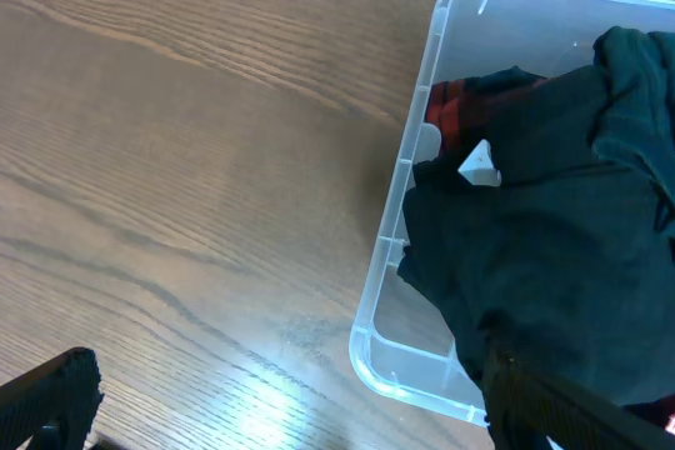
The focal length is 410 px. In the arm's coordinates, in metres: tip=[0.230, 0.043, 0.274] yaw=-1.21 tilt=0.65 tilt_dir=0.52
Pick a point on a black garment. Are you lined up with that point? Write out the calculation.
Black garment: at (555, 249)
Spot straight below the gripper: (319, 319)
Offset right in the picture ≈ 0.137 m
Offset up in the picture ≈ 0.046 m
Picture right, in the arm's axes = (cos(yaw), sin(yaw)) = (cos(-1.21), sin(-1.21)) = (0.353, -0.936)
Picture up, in the arm's axes = (-sin(yaw), cos(yaw)) = (0.936, 0.353)
Move = offset right * picture right + offset up * picture up = 0.137 * (0.353, -0.936) + 0.046 * (0.936, 0.353) = (0.091, -0.112) m
Target = tip + move = (0.230, 0.043) + (0.091, -0.112) = (0.321, -0.069) m
Distance to move = sqrt(0.091^2 + (-0.112)^2) = 0.144 m
Lined up (within 0.02 m)? 0.144 >= 0.02, so no
